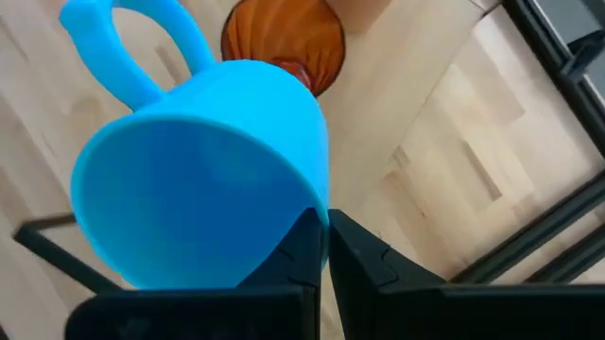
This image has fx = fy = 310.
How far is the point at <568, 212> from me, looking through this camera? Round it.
About 37 centimeters
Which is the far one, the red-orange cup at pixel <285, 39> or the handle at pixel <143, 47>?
The handle
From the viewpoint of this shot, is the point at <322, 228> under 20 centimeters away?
Yes
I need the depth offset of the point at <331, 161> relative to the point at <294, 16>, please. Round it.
About 10 centimeters
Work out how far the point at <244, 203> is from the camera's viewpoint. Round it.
About 16 centimeters
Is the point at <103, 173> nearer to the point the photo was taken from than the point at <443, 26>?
Yes
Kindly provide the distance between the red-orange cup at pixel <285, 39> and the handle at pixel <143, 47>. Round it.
About 24 centimeters
